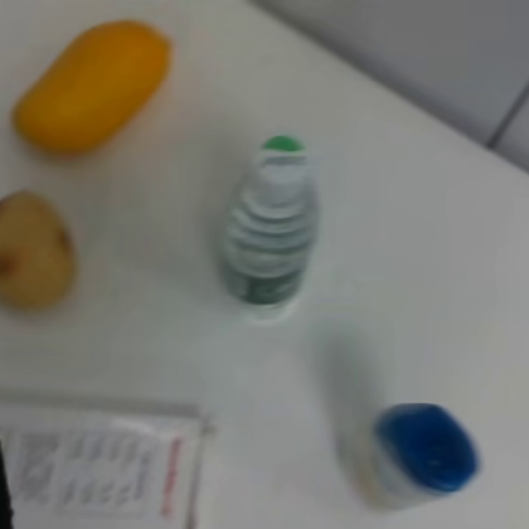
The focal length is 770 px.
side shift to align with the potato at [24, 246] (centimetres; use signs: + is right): -17.2
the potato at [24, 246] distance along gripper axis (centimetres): 37.4
